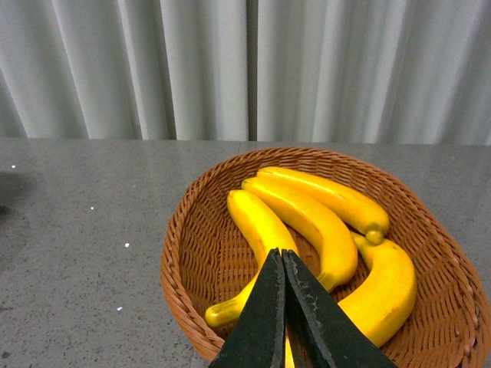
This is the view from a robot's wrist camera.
To line up on the wicker basket at column 209, row 264, the camera view shows the gripper should go down.
The separation between the fingertips and the long banana at column 261, row 228 measures 0.223 m.
The fingertips would draw level with the wicker basket at column 209, row 264 after a forward move of 0.160 m.
The left/right gap between the gripper fingers and the wicker basket at column 209, row 264 measures 0.047 m to the left.
